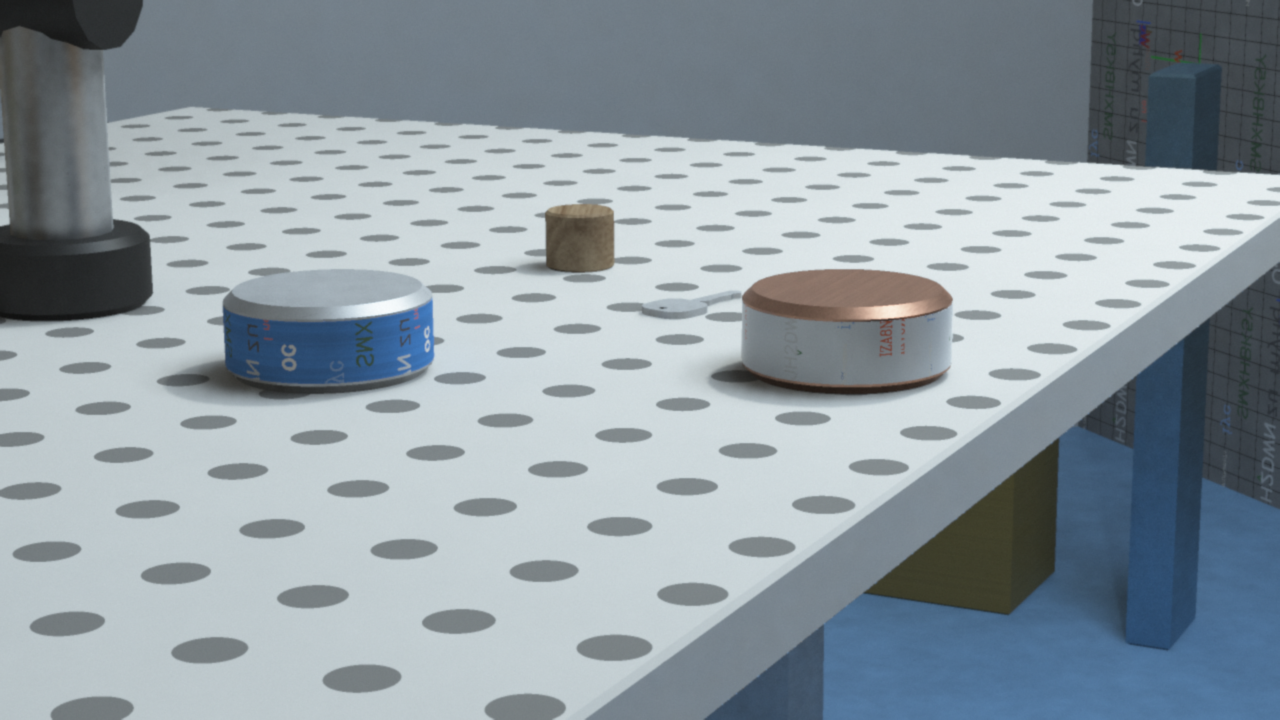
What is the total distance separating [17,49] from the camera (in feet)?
3.499

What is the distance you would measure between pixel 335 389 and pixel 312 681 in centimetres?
31.5

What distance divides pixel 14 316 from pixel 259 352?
190 mm

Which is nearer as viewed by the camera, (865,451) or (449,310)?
(865,451)

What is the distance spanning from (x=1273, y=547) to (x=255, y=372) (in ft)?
9.450

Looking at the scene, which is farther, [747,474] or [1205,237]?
[1205,237]

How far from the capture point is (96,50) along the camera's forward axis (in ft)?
3.550

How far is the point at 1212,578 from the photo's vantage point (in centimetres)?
345.6

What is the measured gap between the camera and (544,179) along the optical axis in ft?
4.803

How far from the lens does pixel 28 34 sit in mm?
1063

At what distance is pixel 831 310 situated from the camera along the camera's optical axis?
0.930 metres

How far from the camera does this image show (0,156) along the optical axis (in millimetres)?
1576

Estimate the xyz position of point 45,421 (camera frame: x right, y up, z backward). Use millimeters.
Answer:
(-226, -23, -908)

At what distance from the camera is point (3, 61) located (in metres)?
1.074

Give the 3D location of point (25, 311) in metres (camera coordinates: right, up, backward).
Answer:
(-0.276, 0.022, -1.076)

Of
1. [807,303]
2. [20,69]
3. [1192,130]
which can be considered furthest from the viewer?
[1192,130]

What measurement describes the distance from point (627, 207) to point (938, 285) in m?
0.418

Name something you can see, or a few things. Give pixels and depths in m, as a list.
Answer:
- key (685, 305): 1.086 m
